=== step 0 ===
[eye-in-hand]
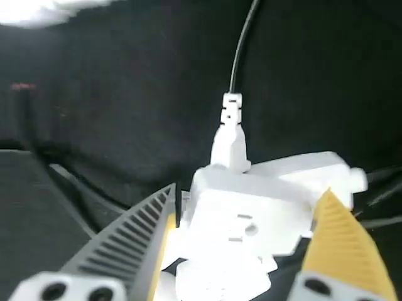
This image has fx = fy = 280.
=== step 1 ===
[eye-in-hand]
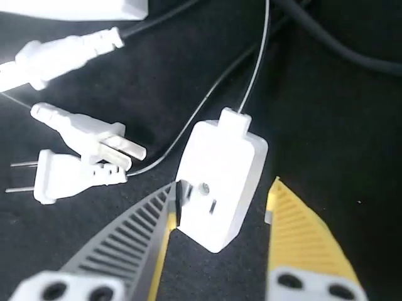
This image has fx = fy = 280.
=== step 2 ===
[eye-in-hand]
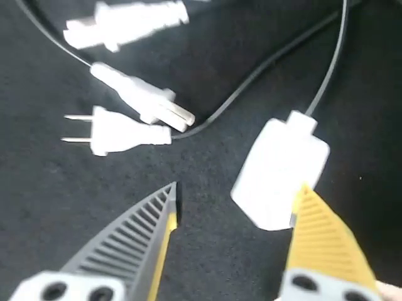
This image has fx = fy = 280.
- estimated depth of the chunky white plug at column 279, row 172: 135 mm
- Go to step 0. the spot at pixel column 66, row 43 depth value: 127 mm
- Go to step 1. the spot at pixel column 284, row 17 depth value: 111 mm
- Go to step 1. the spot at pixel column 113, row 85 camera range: 125 mm
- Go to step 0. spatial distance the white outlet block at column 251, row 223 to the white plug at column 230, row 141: 37 mm
